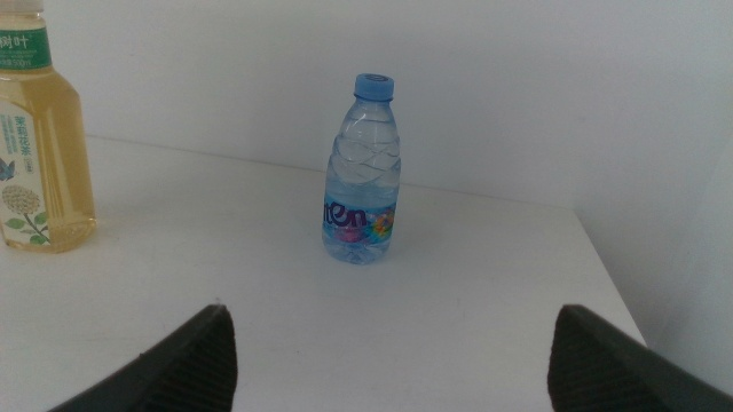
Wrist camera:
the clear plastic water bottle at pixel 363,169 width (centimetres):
6
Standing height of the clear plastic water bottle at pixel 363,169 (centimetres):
17
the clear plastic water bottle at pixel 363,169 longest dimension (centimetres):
17
